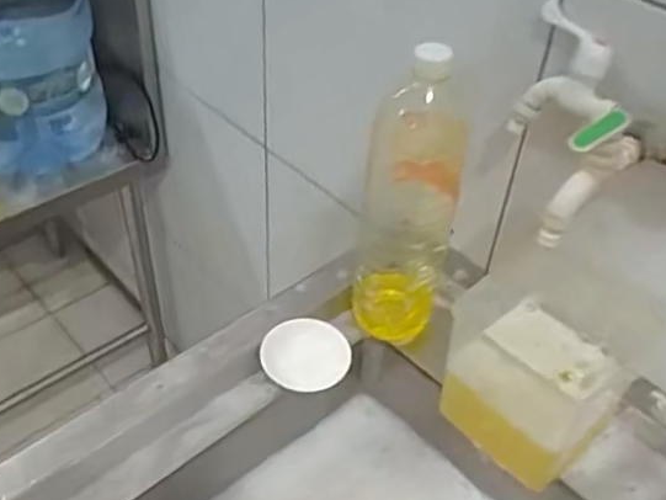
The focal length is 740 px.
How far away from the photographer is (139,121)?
1304 mm

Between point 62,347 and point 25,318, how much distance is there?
0.397 ft

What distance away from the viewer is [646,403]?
70.6 cm

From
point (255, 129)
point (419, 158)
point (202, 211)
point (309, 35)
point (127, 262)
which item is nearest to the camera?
point (419, 158)

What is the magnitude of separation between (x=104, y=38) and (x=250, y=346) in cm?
73.8

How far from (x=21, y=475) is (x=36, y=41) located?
0.702 meters

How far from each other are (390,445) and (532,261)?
0.270 meters

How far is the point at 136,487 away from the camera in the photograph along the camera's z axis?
0.646 m

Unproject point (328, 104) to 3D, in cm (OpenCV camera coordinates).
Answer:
(-0.8, -22.9, 115.4)

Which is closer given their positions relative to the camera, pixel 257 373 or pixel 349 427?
pixel 257 373

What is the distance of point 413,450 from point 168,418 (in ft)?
0.929

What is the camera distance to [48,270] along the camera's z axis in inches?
77.62

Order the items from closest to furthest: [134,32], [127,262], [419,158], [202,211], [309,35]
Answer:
1. [419,158]
2. [309,35]
3. [134,32]
4. [202,211]
5. [127,262]

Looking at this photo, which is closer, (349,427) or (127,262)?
(349,427)

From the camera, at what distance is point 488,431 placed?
670mm

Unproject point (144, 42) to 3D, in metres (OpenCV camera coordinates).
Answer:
(-0.326, -0.359, 1.274)

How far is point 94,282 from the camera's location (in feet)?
6.178

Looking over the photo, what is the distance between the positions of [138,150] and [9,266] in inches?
32.19

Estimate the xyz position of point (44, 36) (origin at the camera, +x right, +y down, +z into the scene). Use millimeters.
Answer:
(-427, -317, 1093)

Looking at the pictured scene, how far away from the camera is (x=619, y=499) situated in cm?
66.5

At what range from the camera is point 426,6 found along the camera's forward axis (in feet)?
3.318

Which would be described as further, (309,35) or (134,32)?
(134,32)

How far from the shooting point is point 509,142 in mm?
740
